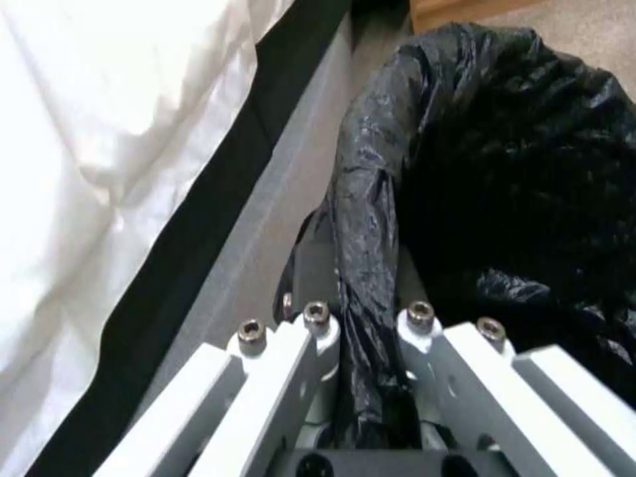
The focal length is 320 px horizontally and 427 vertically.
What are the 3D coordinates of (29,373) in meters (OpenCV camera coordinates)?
(-0.187, 0.065, 0.208)

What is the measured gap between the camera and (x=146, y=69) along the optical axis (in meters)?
0.262

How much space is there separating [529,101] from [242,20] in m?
0.306

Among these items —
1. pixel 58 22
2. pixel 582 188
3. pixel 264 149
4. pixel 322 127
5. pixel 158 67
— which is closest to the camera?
pixel 582 188

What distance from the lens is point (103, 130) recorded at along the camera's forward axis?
23.9 centimetres

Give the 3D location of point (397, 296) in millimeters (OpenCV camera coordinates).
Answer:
(24, 13, 100)

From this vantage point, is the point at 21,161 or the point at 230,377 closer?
the point at 230,377

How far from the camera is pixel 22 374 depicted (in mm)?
204

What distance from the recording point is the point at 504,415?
65 mm

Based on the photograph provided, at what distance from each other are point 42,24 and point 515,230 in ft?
0.995

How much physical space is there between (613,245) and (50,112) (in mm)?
340

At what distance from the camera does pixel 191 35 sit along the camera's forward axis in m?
0.295

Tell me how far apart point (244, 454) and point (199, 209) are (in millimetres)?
359

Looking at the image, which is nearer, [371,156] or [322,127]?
[371,156]

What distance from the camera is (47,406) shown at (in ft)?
0.731

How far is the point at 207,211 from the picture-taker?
1.335ft

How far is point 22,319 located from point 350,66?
37.02 inches

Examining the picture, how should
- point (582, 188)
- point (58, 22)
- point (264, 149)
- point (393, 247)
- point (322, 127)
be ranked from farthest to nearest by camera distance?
point (322, 127) → point (264, 149) → point (58, 22) → point (582, 188) → point (393, 247)

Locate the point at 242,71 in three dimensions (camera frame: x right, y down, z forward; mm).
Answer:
(-88, -145, 373)

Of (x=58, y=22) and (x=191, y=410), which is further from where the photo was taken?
(x=58, y=22)

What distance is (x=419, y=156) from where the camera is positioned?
145 millimetres

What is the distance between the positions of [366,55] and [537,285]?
1000mm

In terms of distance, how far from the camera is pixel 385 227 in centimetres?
10.7
